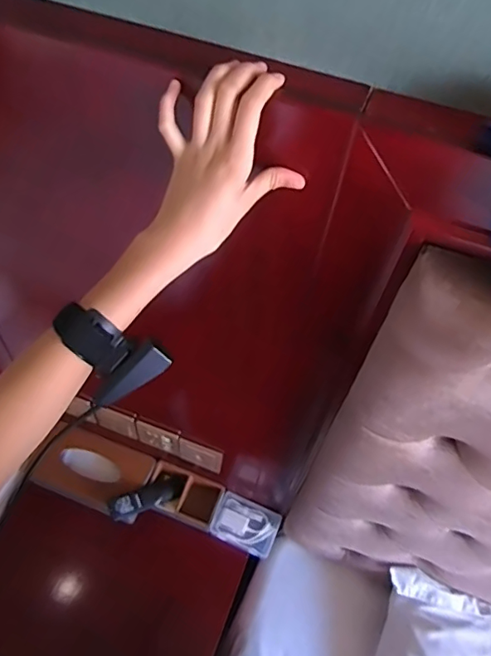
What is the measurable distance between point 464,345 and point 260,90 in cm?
27.2

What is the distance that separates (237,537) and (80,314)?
811 mm

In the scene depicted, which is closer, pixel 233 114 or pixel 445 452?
pixel 233 114

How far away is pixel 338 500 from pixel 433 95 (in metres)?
0.60

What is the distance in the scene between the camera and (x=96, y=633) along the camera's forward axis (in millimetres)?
1120

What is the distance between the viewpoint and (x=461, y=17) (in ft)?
1.18

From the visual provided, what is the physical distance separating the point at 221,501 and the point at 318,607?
277mm

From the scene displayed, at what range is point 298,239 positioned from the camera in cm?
110.7

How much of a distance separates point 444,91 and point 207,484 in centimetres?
89.8

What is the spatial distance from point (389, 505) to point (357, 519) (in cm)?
9.7

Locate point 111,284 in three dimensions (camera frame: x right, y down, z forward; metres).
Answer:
(-0.107, -0.035, 0.410)

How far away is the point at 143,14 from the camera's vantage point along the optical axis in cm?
43.9

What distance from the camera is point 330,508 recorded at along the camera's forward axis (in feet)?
2.74

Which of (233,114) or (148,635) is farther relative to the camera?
(148,635)

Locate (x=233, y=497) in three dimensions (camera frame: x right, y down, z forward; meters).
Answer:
(-0.026, 0.368, 1.110)

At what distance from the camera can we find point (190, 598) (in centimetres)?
108.8

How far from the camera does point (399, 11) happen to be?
37.1 centimetres

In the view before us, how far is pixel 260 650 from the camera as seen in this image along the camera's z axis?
0.98 m

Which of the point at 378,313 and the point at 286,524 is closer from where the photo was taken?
the point at 378,313

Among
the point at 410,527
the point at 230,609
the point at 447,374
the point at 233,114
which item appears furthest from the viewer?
the point at 230,609

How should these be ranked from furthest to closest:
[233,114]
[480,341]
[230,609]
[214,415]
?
[214,415] > [230,609] > [480,341] > [233,114]

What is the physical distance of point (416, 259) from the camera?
0.44m

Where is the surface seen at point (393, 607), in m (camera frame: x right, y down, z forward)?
(0.271, 0.511, 0.935)
